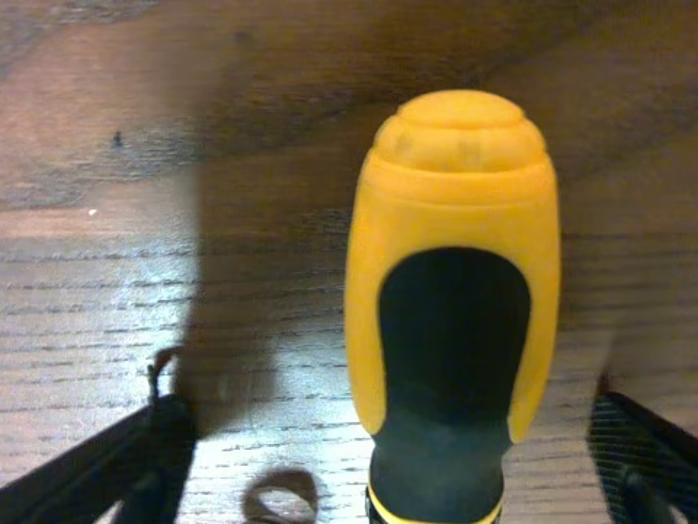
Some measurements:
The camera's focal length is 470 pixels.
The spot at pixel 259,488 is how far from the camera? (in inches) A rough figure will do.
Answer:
4
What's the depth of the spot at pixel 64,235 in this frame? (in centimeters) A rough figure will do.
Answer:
9
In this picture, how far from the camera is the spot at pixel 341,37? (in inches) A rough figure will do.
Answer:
3
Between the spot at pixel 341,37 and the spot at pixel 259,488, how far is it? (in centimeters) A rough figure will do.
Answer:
9
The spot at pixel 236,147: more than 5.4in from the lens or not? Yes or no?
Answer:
No.
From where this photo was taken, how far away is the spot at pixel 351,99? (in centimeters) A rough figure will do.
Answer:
7
